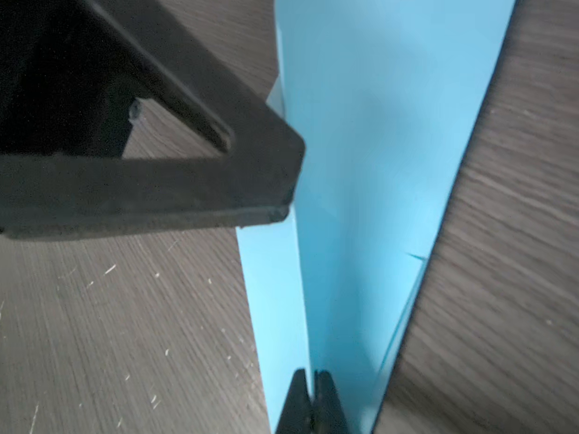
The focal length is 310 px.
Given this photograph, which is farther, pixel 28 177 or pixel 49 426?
pixel 49 426

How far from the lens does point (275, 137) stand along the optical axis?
0.223ft

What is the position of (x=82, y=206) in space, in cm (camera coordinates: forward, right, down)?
(5.9, -3.6, -0.2)

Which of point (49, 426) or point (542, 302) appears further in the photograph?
point (49, 426)

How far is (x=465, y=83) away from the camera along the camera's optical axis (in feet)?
0.321

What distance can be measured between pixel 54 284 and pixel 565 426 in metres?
0.258

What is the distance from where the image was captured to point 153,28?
0.062 m

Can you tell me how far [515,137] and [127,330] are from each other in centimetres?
17.9

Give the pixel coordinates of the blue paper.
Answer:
(376, 142)

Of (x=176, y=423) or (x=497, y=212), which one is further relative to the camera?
(x=176, y=423)

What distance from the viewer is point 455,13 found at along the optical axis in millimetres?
104

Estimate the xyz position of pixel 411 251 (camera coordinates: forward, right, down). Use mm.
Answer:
(94, 38, 10)

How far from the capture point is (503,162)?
87 mm

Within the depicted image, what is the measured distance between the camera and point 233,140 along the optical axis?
66 millimetres

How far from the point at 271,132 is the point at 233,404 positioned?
3.70 inches

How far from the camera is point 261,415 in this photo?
10.9 centimetres

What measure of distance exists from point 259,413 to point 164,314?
65 millimetres

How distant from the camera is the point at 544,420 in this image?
0.068 m
